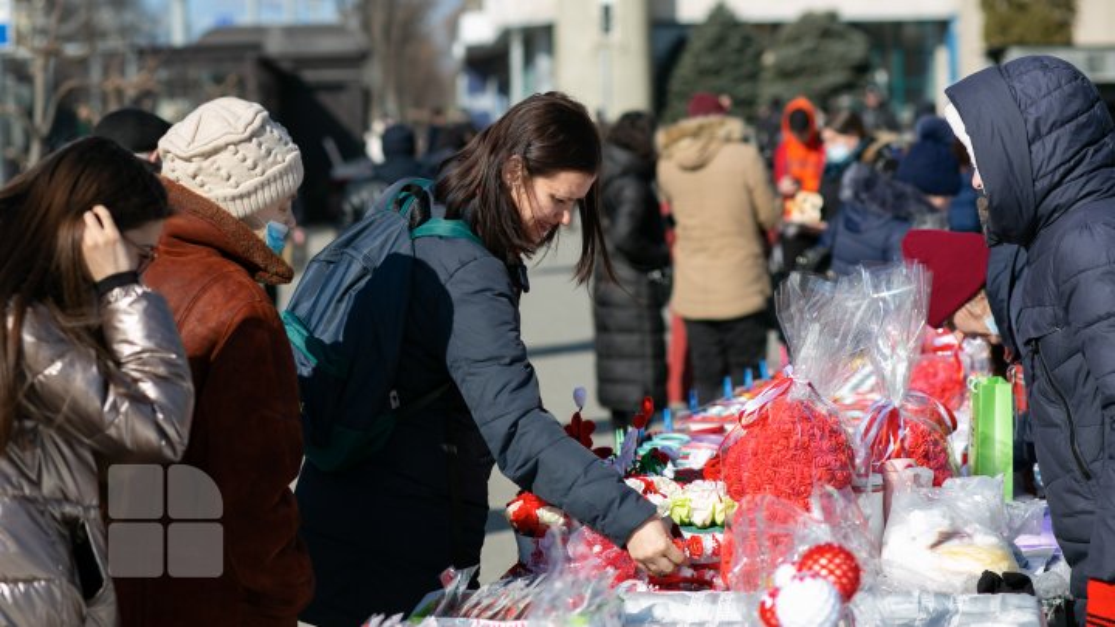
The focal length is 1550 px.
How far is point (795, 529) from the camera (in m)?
3.088
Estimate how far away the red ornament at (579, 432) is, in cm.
366.6
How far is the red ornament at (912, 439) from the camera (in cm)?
368.4
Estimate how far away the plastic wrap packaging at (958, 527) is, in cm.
331.4
